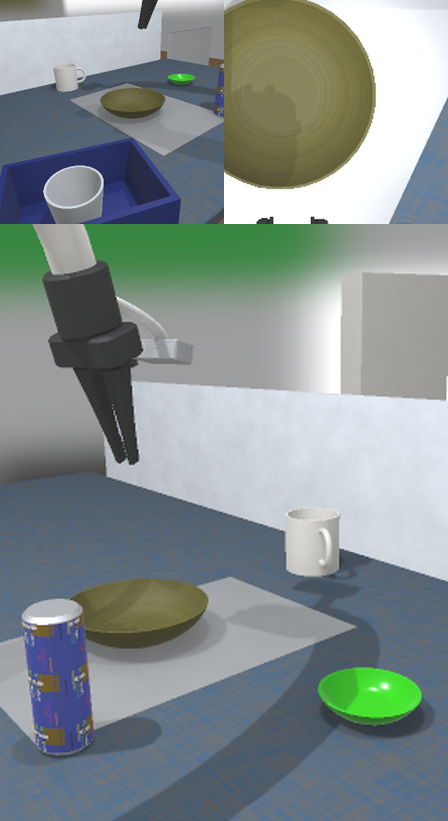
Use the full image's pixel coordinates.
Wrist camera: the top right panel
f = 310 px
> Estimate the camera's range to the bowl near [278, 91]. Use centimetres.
32.7 cm
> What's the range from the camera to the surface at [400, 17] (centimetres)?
32.9 cm
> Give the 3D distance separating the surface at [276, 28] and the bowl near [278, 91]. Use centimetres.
6.5 cm
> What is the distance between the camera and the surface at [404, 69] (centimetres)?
33.9 cm
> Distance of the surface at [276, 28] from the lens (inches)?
12.0 in
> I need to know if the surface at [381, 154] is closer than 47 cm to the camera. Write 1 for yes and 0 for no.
1
